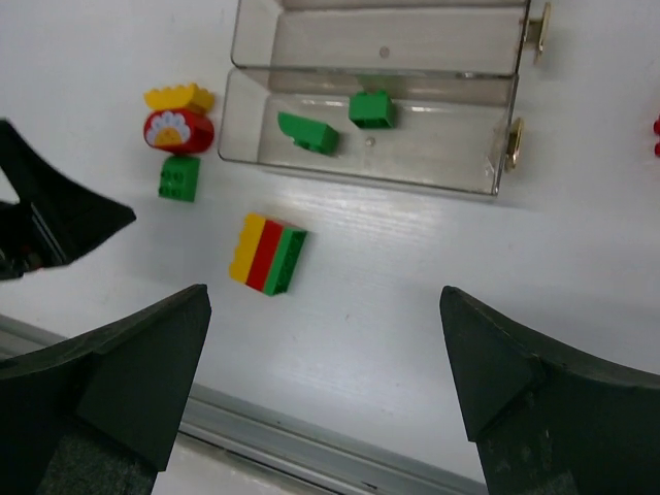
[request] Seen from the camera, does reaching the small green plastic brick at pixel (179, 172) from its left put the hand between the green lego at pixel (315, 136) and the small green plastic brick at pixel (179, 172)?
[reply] no
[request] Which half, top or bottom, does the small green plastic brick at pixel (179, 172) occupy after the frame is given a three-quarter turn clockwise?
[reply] bottom
